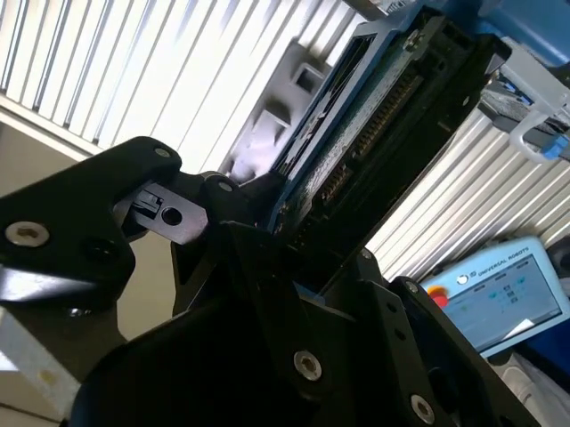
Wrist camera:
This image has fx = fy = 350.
Of point (89, 258) and point (314, 84), which lies nearer to the camera?

point (89, 258)

Give the depth of point (334, 411) relative to the camera. Use mm.

68

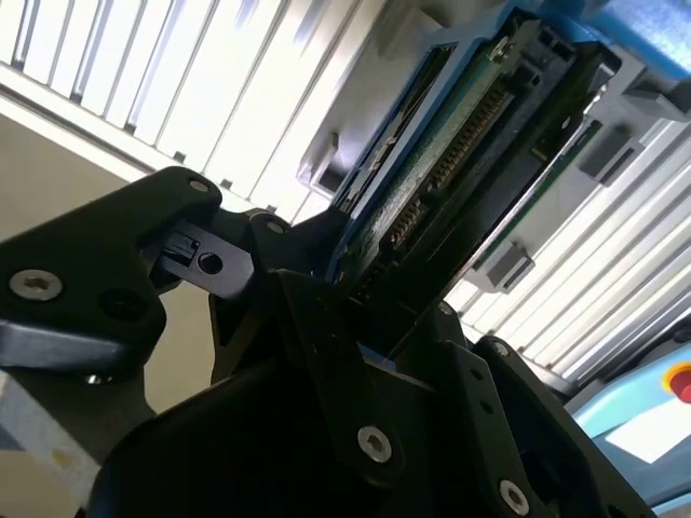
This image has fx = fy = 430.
Of point (36, 108) and point (273, 308), which lies nearer to the camera?

point (273, 308)

Give the depth of point (487, 235) relative to the camera. Use mm.

103

